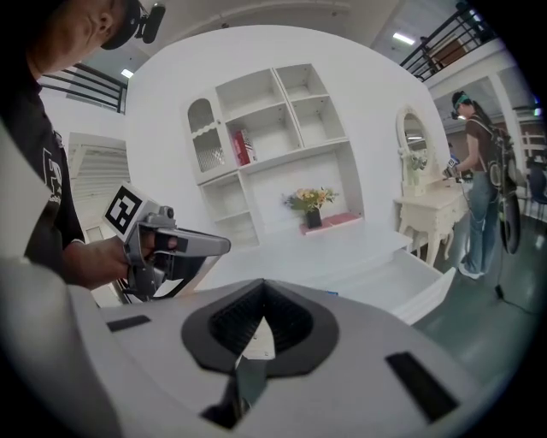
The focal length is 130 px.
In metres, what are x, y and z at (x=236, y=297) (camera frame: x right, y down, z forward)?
(-0.023, 0.055, 0.082)

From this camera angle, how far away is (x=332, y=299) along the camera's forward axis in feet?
0.237

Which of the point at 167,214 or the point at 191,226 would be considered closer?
the point at 167,214

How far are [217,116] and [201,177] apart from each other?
399 millimetres

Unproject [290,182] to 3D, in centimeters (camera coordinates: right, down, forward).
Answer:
(15.9, -27.5, 95.4)

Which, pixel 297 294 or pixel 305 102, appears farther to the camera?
pixel 305 102

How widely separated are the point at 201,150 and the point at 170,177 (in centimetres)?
56.8

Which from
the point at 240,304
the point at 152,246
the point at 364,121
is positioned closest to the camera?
the point at 240,304

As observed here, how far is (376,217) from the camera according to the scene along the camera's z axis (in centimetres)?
95.4

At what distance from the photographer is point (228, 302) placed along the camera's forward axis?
7.3cm

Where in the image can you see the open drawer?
(413, 278)

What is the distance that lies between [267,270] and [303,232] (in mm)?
388

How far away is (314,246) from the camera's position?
0.647 metres

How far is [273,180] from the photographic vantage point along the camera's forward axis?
0.962 meters

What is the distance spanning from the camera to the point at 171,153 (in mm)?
958

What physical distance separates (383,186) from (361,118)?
24.01 inches

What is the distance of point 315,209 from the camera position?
0.798 metres

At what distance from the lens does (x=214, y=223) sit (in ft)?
2.710
